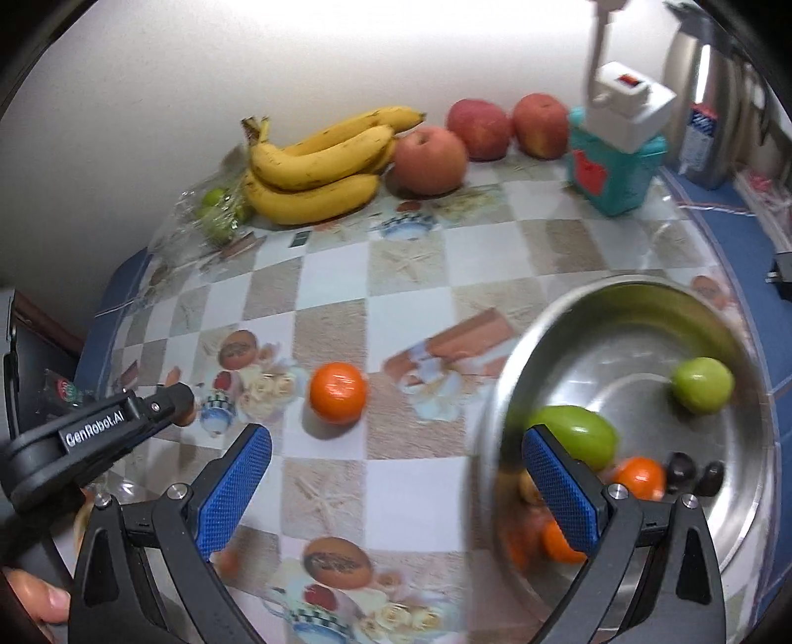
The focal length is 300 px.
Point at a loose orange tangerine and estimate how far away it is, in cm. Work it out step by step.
Location: (338, 393)
Edge pixels: (333, 425), (342, 361)
Apparent span = sqrt((342 - 333)^2 + (425 - 361)^2) = 65 px
Actual span ≈ 4.1 cm
Depth = focal length * actual span / apparent span = 300 * 4.1 / 65 = 18.9 cm
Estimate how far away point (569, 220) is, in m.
0.226
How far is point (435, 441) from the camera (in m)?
0.184
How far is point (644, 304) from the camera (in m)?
0.160
